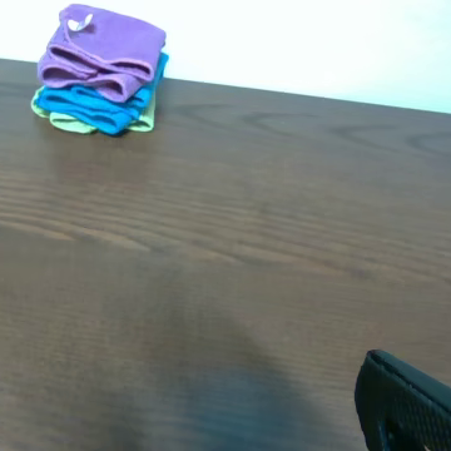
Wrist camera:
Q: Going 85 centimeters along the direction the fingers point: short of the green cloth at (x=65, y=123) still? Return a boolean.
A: false
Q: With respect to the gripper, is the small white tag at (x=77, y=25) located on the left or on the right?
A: left
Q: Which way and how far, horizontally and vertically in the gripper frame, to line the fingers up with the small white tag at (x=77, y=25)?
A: 9.2 centimeters left and 7.4 centimeters up
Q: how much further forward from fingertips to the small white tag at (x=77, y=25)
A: 38.7 centimeters
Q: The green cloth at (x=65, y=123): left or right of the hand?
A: left
